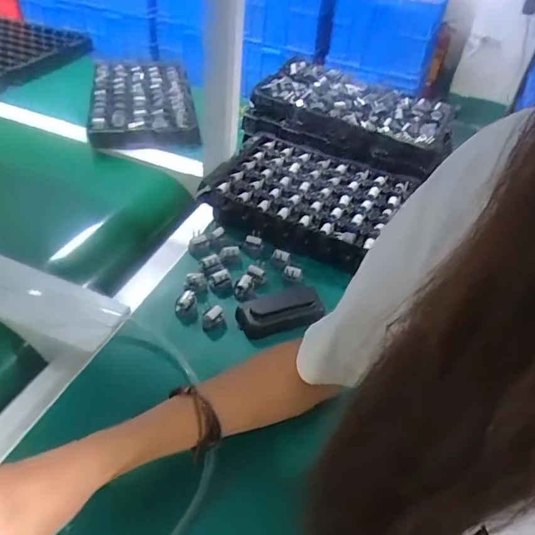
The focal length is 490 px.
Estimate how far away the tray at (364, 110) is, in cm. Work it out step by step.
Edge pixels: (253, 88), (451, 149)
Actual size ≈ 36.0 cm
Size in the image = √((451 − 253)² + (149 − 88)²) = 207 px
Depth = focal length × actual size / size in the image = 490 × 36.0 / 207 = 85.2 cm
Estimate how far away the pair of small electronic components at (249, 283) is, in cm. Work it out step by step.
Edge pixels: (260, 267), (238, 300)
Actual size ≈ 5.2 cm
Size in the image = √((260 − 238)² + (300 − 267)²) = 40 px
Depth = focal length × actual size / size in the image = 490 × 5.2 / 40 = 63.7 cm
